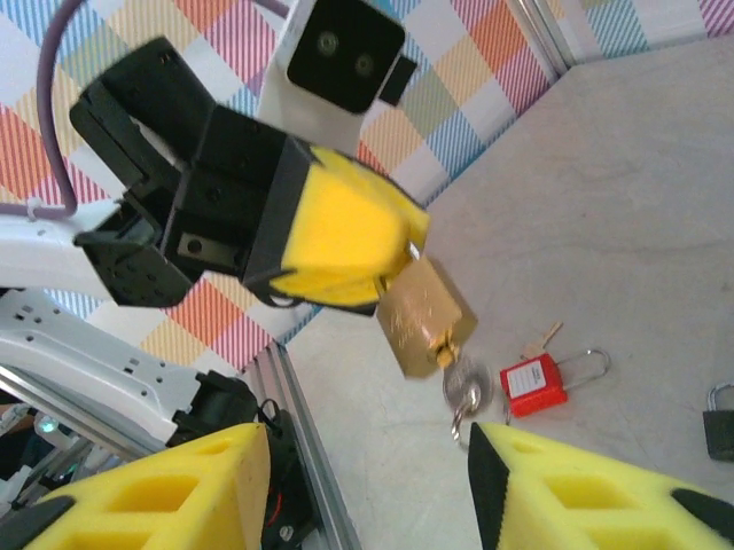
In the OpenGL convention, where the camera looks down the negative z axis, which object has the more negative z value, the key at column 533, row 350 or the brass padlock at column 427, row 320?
the key
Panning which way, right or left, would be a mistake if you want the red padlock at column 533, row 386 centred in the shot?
left
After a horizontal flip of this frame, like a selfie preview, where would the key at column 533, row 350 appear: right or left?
left
